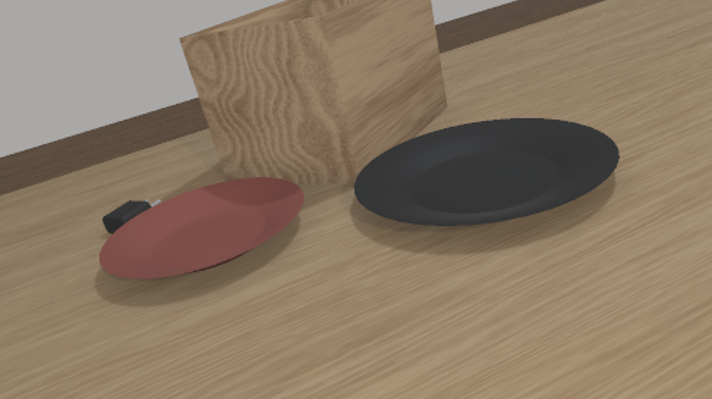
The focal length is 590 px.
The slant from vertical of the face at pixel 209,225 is 90 degrees.
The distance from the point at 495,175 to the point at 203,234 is 27.5 centimetres.
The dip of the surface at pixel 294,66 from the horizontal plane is 90 degrees.
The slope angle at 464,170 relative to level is 0 degrees.
